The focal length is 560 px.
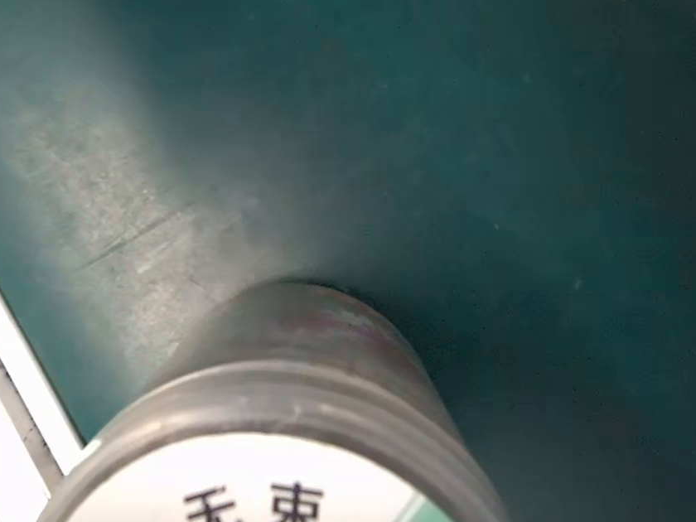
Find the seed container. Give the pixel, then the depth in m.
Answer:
[318, 389], 0.088 m

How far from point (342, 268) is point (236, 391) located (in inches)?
3.47

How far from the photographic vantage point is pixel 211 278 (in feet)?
0.561

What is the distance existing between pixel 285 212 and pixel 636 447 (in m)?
0.117

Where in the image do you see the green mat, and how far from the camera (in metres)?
[115, 198], 0.170 metres

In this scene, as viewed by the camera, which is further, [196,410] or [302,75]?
[302,75]

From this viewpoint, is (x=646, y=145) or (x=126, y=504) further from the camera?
(x=646, y=145)

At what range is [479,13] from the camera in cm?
16.7

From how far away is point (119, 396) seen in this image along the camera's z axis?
0.566 ft

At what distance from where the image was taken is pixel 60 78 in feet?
0.551

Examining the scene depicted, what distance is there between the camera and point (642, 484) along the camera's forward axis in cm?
17.3

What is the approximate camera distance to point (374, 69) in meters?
0.168

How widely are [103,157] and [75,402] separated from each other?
0.249 ft

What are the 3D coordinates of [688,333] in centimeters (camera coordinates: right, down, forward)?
(9.1, 1.8, 17.1)

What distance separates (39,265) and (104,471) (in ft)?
0.383

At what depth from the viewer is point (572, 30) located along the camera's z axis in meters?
0.167

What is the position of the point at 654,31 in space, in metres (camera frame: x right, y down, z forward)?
(0.081, -0.058, 0.167)

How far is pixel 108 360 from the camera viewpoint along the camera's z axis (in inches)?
6.78
